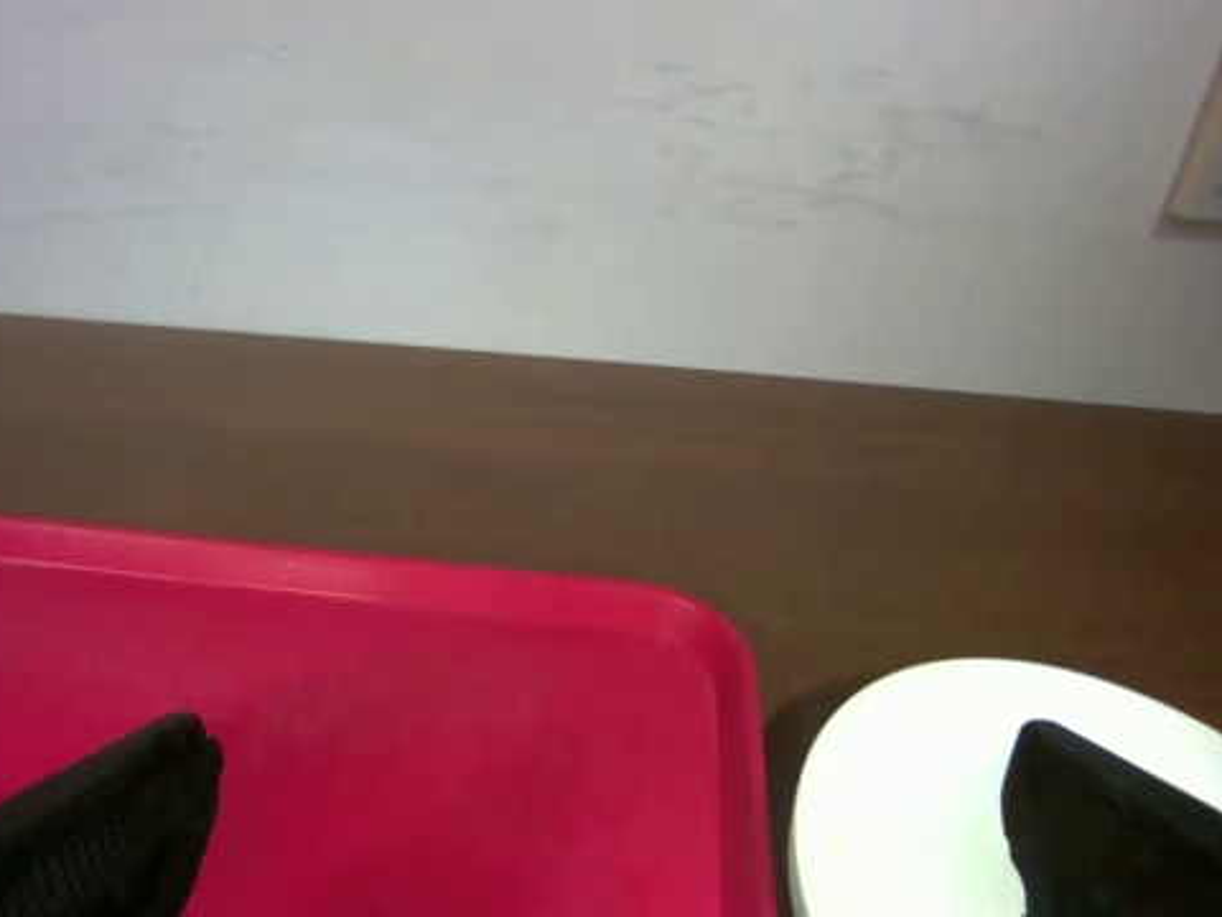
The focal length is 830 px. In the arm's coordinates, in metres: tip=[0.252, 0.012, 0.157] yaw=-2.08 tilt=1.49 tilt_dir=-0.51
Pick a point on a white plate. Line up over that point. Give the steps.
White plate: pixel (899, 849)
Where the gripper would land: below the picture
Offset right in the picture ≈ 0.104 m
Offset up in the picture ≈ 0.106 m
Picture right, in the arm's axes = (cos(yaw), sin(yaw)) = (cos(-2.08), sin(-2.08)) = (-0.487, -0.873)
Picture up, in the arm's axes = (-sin(yaw), cos(yaw)) = (0.873, -0.487)
Move = offset right × picture right + offset up × picture up = 0.104 × (-0.487, -0.873) + 0.106 × (0.873, -0.487) = (0.042, -0.142) m
New position = tip + move = (0.252, 0.012) + (0.042, -0.142) = (0.294, -0.130) m
Distance to move = √(0.042² + (-0.142)²) = 0.148 m
Already lined up (within 0.02 m)? 0.148 ≥ 0.02, so no
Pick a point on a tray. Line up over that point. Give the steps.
Tray: pixel (487, 724)
Where the gripper would land: below the picture
Offset right in the picture ≈ -0.038 m
Offset up in the picture ≈ 0.155 m
Picture right, in the arm's axes = (cos(yaw), sin(yaw)) = (cos(-2.08), sin(-2.08)) = (-0.487, -0.873)
Picture up, in the arm's axes = (-sin(yaw), cos(yaw)) = (0.873, -0.487)
Move = offset right × picture right + offset up × picture up = -0.038 × (-0.487, -0.873) + 0.155 × (0.873, -0.487) = (0.154, -0.042) m
New position = tip + move = (0.252, 0.012) + (0.154, -0.042) = (0.406, -0.030) m
Distance to move = √(0.154² + (-0.042)²) = 0.160 m
Already lined up (within 0.02 m)? 0.160 ≥ 0.02, so no
